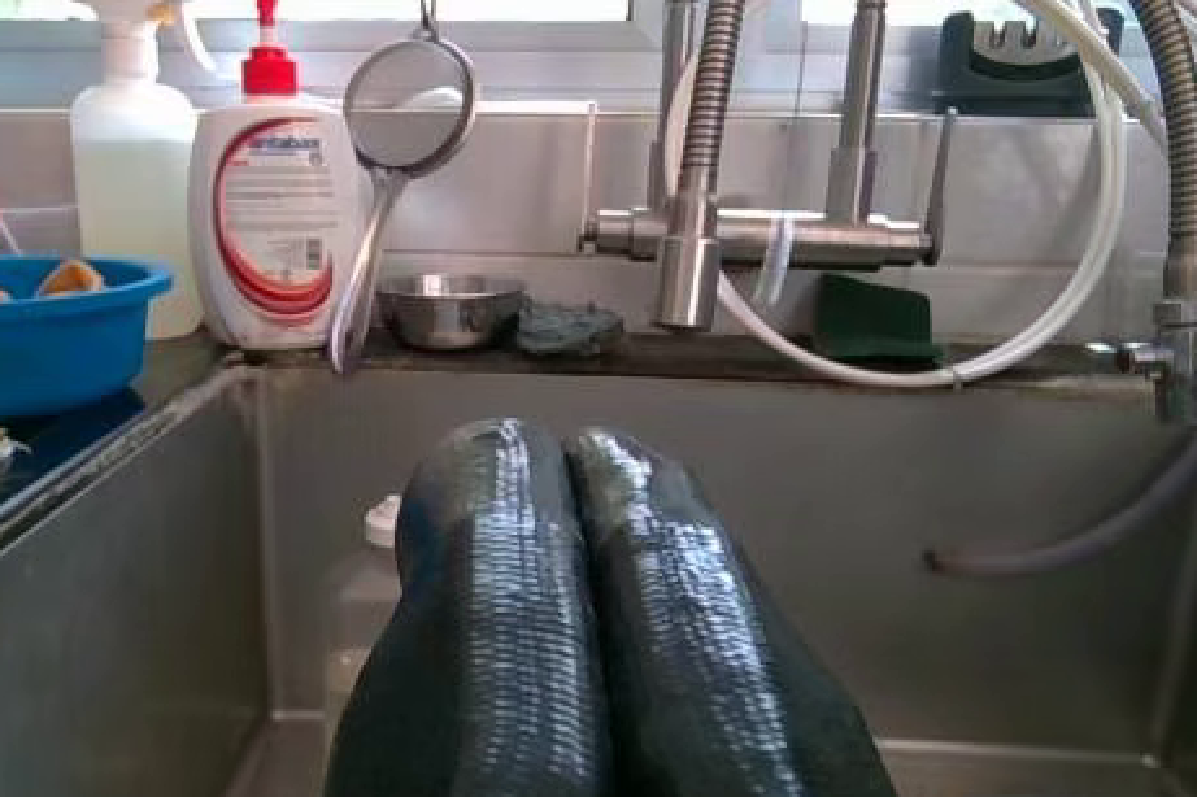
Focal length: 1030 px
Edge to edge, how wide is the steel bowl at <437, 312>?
7.6 cm
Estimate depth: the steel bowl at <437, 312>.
56.5 cm
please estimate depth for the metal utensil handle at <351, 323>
57.0 cm
